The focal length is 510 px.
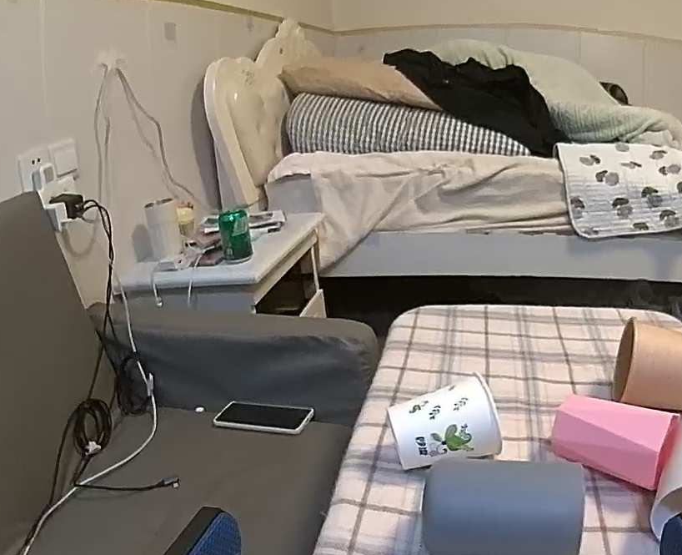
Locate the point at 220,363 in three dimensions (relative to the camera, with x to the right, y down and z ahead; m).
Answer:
(-0.213, 0.142, 0.873)

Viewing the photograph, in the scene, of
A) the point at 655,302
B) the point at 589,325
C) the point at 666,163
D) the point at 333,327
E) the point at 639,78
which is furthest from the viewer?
the point at 639,78

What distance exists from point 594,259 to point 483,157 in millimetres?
452

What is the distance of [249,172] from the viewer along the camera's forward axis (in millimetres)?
1600

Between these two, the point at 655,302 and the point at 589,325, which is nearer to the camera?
the point at 589,325

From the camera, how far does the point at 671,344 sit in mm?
399

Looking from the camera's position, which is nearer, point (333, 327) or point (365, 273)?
point (333, 327)

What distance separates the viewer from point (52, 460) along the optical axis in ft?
2.303

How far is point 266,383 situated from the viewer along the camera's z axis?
858 mm

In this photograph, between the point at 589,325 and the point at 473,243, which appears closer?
the point at 589,325

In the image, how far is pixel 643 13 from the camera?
2312 mm

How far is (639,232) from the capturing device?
130.1 cm

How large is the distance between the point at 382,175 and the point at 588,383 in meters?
1.110

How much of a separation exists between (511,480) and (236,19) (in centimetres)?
183.7

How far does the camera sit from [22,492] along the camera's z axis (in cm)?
63.1

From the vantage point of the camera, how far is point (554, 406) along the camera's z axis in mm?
459

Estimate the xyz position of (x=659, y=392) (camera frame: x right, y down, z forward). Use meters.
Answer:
(0.291, 0.099, 0.397)

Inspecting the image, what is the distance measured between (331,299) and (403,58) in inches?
35.95

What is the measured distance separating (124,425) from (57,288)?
0.909 feet

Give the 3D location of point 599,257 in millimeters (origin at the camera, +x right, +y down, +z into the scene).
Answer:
(747, -79, 1370)

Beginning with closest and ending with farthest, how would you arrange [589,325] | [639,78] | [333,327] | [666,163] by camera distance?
[589,325] < [333,327] < [666,163] < [639,78]

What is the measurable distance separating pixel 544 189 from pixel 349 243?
593 millimetres

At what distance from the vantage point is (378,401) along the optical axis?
1.662 feet
